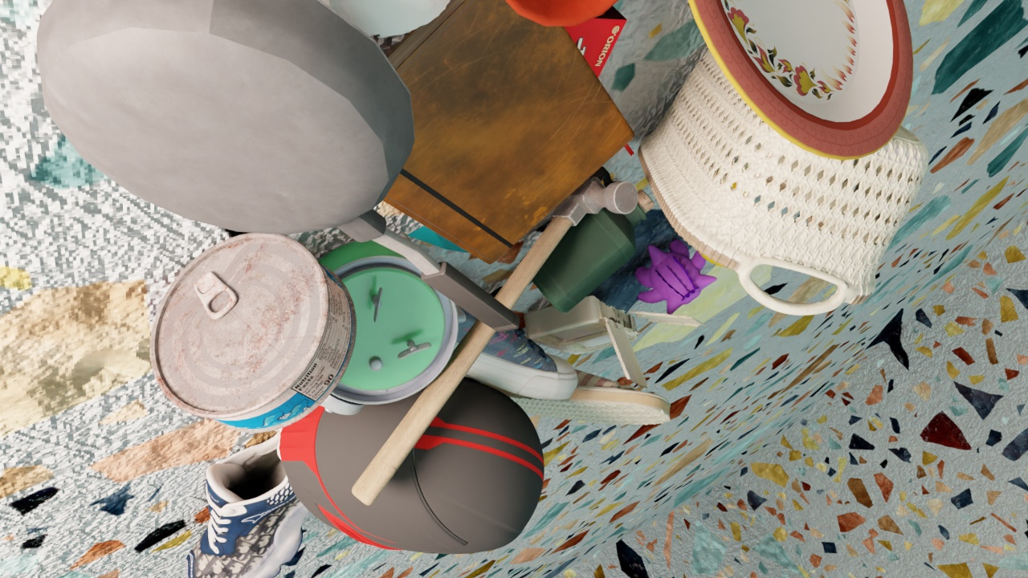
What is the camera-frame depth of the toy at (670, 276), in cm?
89.8
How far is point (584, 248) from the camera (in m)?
0.657
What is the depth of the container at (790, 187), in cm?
61.8
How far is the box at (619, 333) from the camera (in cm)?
86.7
